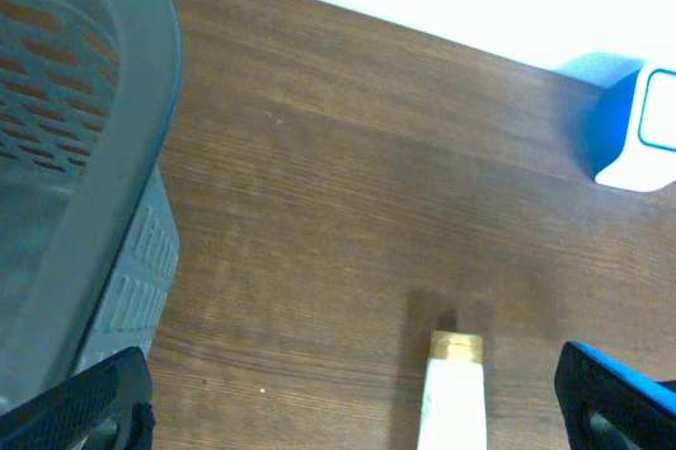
- The gripper must shift which way to line up with the grey basket at (65, 57), left or right? Tell me briefly.
- Left, no doubt.
- how far to the tube at (451, 422) from the fingertips
(Unit: mm) Roughly is fine. Tell me briefly.
- Approximately 319 mm.
- From this vantage point, how far off is the grey basket at (65, 57)? (Unit: mm) Roughly is fine. Tell me briefly.
- Depth: 204 mm.
- Vertical offset of the grey basket at (65, 57) w.r.t. gripper axis, end-effector frame. (Unit: mm) Roughly is fine. Tell me briefly.
- About 56 mm up.
